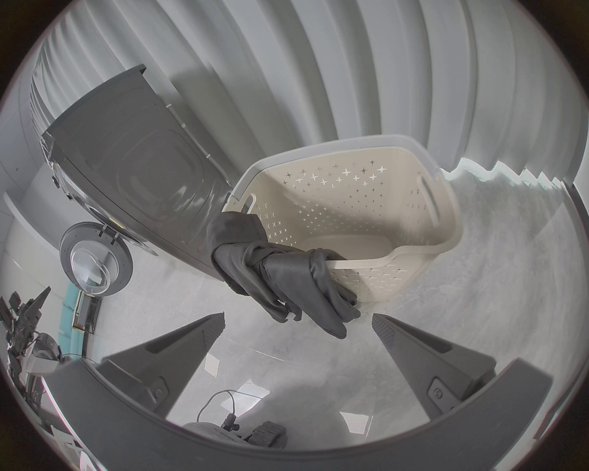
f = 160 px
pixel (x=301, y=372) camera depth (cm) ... 38
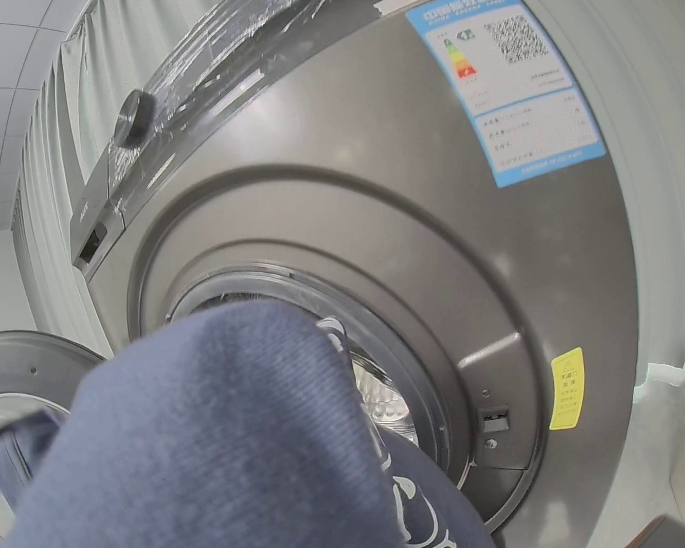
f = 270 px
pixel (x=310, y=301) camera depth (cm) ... 18
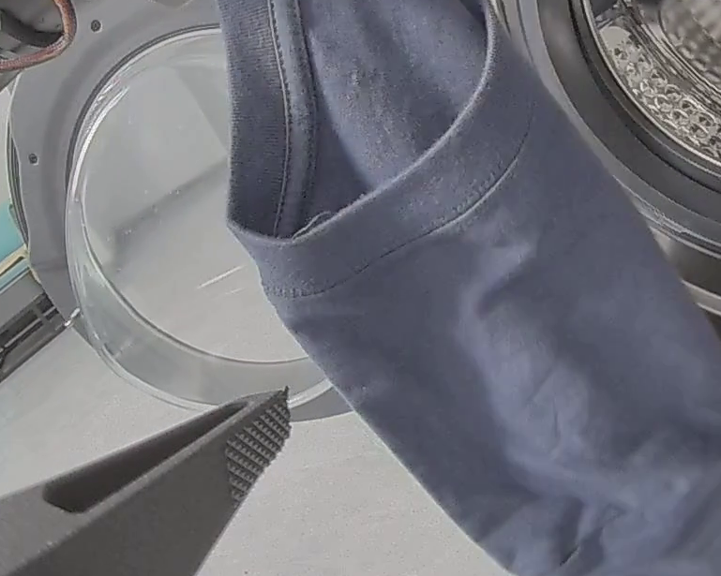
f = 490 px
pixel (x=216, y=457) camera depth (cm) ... 9
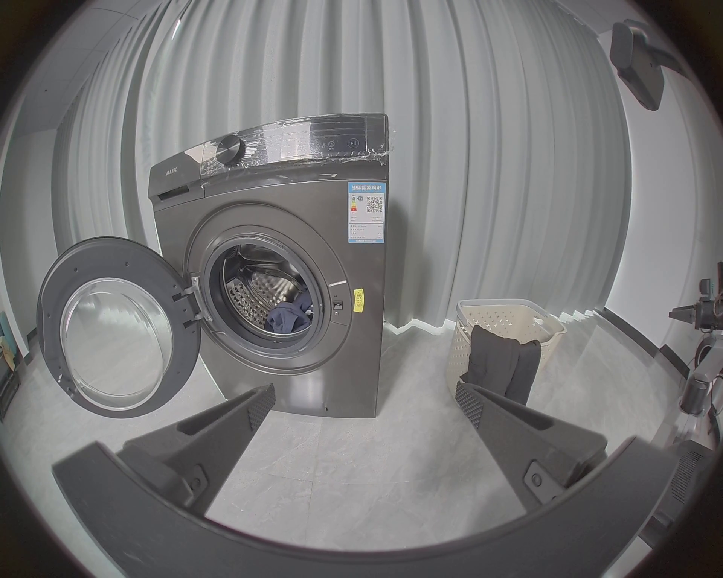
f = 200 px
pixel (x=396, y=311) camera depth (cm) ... 107
